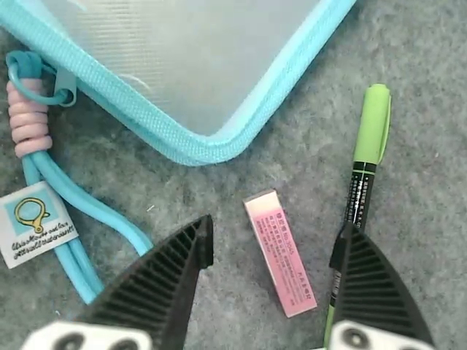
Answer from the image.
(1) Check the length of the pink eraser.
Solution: roughly 2.4 inches
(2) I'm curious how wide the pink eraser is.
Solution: roughly 0.7 inches
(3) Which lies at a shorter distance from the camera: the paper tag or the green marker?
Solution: the paper tag
